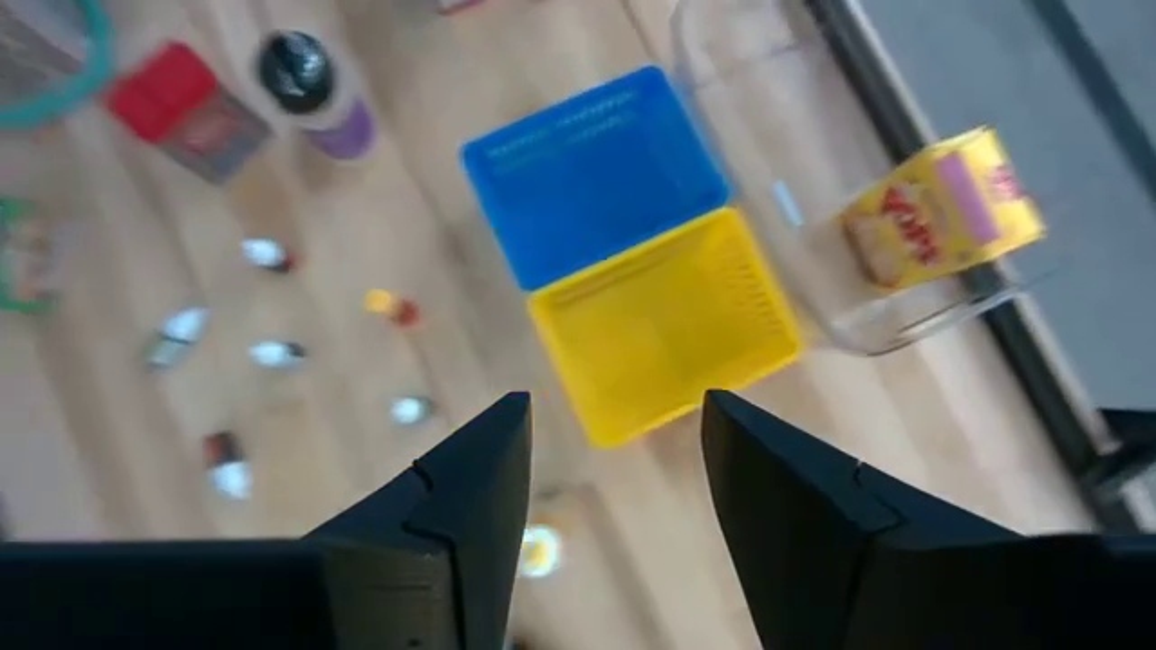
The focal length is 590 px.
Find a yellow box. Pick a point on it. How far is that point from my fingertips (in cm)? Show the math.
Where the fingertips would meet: at (630, 424), depth ~ 10.9 cm
Yellow box: at (949, 215), depth ~ 33.6 cm
Forward = object depth - fingertip depth = 33.6 - 10.9 = 22.7 cm
Right of the fingertips ~ 20.6 cm
Down from the fingertips ~ -8.1 cm
Total distance = sqrt(forward**2 + right**2 + down**2) = sqrt(22.7**2 + 20.6**2 + (-8.1)**2) = 31.7 cm
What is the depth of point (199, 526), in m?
0.422
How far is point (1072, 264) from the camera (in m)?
1.316
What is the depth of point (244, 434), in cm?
43.2
